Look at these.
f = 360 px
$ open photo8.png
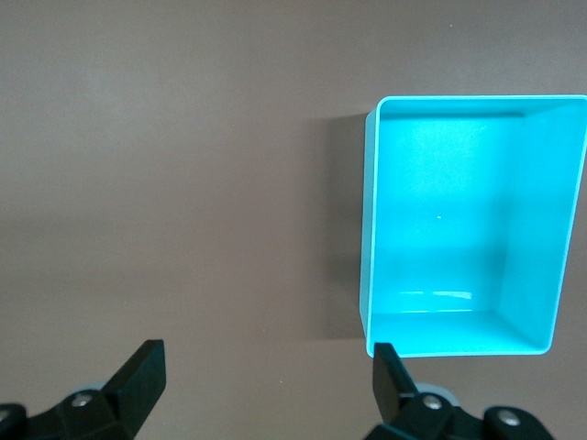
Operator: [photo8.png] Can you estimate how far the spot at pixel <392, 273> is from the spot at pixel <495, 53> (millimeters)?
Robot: The distance is about 334 millimetres.
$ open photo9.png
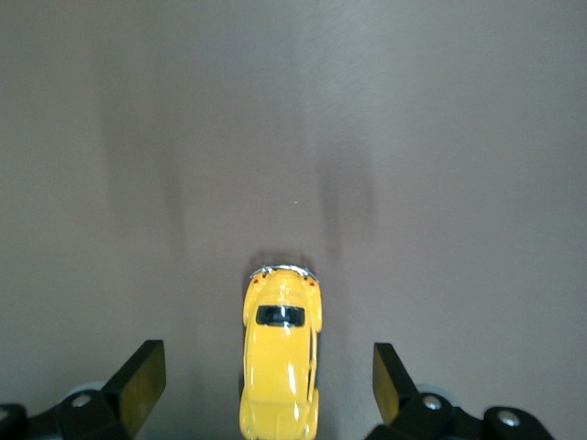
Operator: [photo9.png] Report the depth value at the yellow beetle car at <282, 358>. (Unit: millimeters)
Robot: Roughly 183 millimetres.
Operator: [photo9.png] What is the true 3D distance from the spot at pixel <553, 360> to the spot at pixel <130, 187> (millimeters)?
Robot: Estimated: 288 millimetres.
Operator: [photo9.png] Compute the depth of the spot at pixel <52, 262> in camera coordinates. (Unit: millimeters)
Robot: I'd say 229 millimetres.
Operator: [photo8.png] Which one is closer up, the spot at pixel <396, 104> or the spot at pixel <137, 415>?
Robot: The spot at pixel <137, 415>, I think.
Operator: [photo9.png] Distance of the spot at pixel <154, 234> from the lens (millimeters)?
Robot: It's about 224 millimetres away.
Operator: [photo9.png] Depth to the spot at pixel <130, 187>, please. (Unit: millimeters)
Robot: I'd say 222 millimetres.
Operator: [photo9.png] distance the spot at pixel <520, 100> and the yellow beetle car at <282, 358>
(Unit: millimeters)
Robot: I'd say 202 millimetres.
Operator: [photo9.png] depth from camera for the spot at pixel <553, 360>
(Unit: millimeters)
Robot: Roughly 222 millimetres.
